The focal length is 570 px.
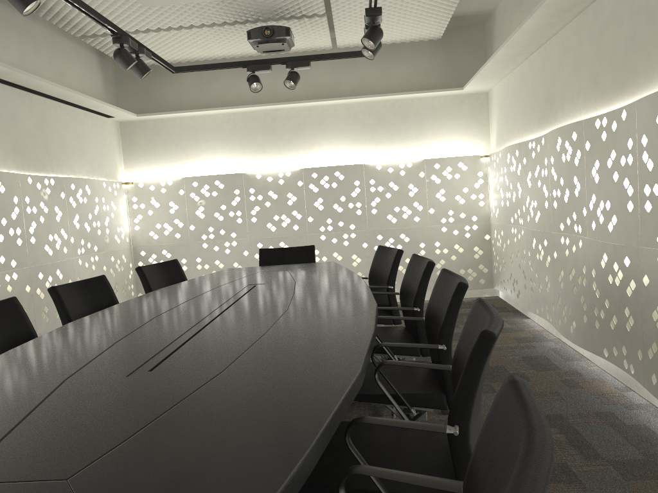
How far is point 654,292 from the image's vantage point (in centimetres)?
248

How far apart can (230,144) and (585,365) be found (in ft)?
12.7

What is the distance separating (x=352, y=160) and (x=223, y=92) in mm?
1463

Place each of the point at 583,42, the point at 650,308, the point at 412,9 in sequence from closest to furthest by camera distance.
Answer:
the point at 650,308 → the point at 583,42 → the point at 412,9

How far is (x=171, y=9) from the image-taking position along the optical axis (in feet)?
13.2

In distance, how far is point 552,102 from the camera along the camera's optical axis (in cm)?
378

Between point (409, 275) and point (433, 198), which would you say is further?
point (433, 198)

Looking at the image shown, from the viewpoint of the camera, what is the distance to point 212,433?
103 centimetres

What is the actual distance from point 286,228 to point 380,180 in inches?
40.8

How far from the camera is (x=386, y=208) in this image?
5568 mm

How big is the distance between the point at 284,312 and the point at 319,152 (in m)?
3.77

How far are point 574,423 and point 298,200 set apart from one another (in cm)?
360

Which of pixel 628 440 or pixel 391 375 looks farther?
pixel 628 440

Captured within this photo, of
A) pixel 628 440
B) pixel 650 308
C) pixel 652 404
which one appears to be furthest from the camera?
pixel 652 404

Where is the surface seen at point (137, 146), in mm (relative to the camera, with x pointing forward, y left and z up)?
(5809, 1949, 1019)

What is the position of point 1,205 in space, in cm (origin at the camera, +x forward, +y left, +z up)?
(370, 213, 27)

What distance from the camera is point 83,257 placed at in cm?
478

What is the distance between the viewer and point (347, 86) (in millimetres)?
5641

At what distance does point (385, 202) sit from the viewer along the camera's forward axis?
5569 millimetres

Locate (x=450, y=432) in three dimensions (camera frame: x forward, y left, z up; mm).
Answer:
(1234, -264, -403)

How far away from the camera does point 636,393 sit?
284 cm

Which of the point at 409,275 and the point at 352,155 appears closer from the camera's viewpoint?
the point at 409,275

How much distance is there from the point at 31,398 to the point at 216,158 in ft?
15.3
